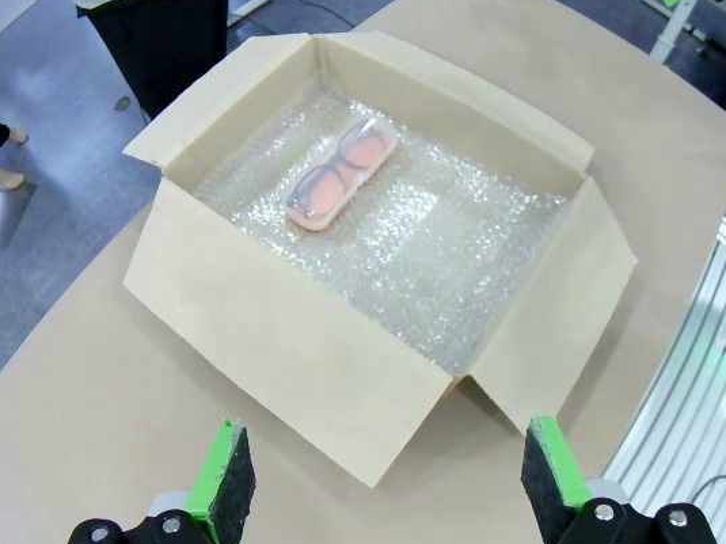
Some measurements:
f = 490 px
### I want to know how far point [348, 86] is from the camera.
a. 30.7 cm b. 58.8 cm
b

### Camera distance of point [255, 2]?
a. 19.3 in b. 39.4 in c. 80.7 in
c

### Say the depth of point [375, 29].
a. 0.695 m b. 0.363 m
a

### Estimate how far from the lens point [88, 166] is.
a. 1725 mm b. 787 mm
a

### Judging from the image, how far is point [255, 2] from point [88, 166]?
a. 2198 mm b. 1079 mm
b

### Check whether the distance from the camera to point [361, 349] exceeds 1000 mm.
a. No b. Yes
a

